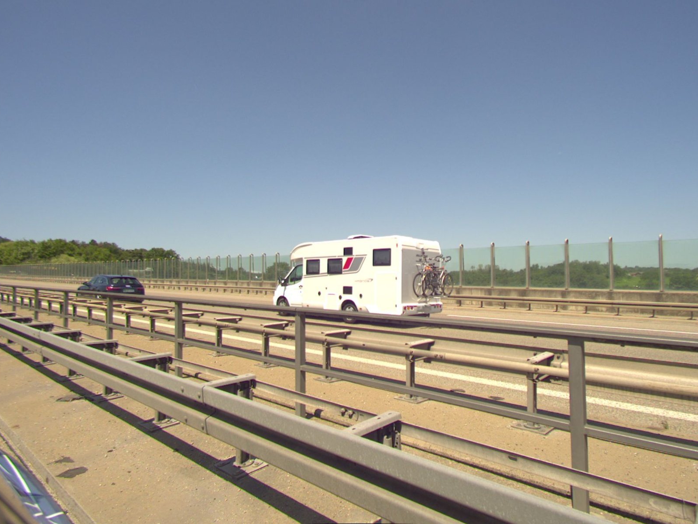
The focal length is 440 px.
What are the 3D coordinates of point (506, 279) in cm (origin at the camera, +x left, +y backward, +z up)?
(-409, -1117, -44)

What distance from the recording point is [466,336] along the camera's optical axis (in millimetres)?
11426

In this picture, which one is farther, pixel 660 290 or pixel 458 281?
pixel 660 290

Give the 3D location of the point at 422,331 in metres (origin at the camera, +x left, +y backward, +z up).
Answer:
(-2.17, -12.74, -1.97)

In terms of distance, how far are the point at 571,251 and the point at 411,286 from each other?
12946 millimetres

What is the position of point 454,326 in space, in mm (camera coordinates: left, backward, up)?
(-3462, -14092, -2041)

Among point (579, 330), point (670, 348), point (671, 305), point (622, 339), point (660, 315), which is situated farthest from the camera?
point (660, 315)

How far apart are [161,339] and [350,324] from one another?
256 inches

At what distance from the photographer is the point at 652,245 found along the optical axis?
19.1m

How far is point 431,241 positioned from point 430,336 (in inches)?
105

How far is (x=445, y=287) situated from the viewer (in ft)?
39.1

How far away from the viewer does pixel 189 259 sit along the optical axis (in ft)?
161

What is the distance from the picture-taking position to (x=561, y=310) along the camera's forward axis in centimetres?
2139

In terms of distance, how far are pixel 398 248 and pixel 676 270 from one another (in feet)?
45.7

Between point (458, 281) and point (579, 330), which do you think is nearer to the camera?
point (458, 281)

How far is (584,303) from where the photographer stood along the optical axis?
19.9 m

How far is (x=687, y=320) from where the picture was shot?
1719 centimetres

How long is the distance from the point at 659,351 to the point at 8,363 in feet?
39.5

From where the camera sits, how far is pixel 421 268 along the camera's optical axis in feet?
41.1

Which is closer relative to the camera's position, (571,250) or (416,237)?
(416,237)

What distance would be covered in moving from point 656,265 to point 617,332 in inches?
343

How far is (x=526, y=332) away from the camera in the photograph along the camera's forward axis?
42.1 ft

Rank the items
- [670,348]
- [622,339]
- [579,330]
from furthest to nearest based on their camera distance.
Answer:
[579,330] > [622,339] > [670,348]
